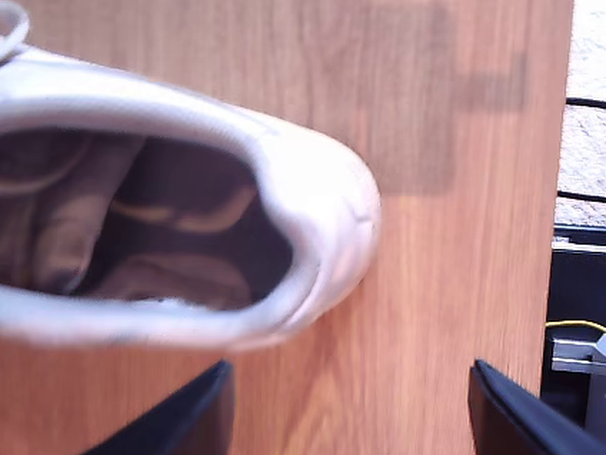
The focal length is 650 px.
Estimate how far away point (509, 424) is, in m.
0.106
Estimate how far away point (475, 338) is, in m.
0.267
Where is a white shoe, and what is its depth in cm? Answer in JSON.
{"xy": [69, 202], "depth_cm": 21.7}
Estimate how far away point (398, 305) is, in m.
0.268
